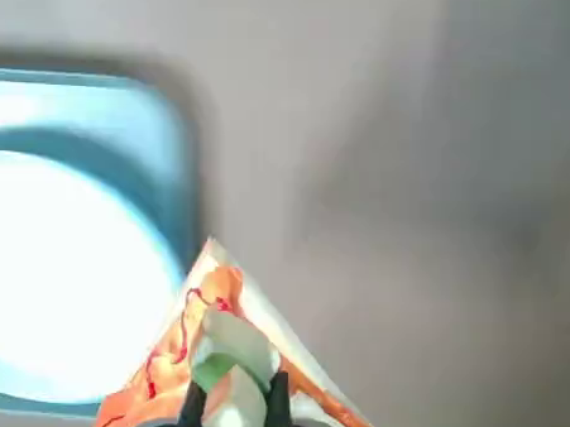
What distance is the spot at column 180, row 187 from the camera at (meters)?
0.280
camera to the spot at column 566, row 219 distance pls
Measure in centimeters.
29.2
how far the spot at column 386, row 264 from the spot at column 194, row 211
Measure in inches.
4.9
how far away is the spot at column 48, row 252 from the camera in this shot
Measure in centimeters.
28.2
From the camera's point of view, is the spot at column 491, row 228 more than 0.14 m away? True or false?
true
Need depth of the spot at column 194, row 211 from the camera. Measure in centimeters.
28.9
